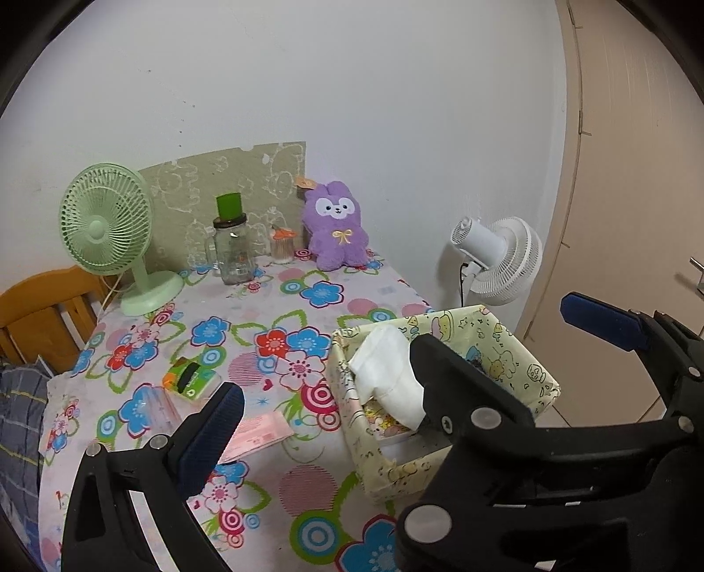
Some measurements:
Is the breadth of the purple plush bunny smaller than 9.8 cm?
[A] No
[B] Yes
A

Tell me: the purple plush bunny or the folded white cloth, which is nearer the camera?
[A] the folded white cloth
[B] the purple plush bunny
A

How far is the purple plush bunny at (337, 227) to the folded white cloth at (387, 379)?
[A] 42.3 cm
[B] 21.0 cm
A

distance camera the yellow cartoon-print fabric basket
[A] 25.0 cm
[B] 3.0 cm
[C] 12.4 cm
[D] 6.1 cm
A

